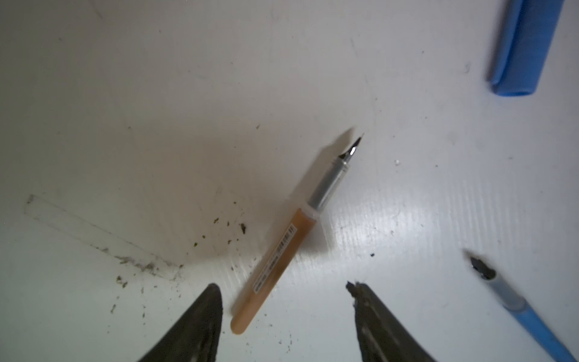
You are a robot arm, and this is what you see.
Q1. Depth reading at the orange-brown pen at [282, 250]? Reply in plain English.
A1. I'd say 11.6 cm.

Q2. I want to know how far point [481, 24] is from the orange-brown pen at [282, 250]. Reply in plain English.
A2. About 14.4 cm apart.

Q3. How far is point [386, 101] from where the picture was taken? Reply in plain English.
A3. It's roughly 10.1 cm from the lens.

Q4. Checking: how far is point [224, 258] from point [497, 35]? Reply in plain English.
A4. My estimate is 17.5 cm.

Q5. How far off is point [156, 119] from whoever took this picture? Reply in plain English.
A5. Roughly 10.1 cm.

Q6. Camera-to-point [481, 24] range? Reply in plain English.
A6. 9.5 cm or so.

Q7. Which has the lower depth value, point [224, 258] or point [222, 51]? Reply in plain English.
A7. The closer one is point [222, 51].

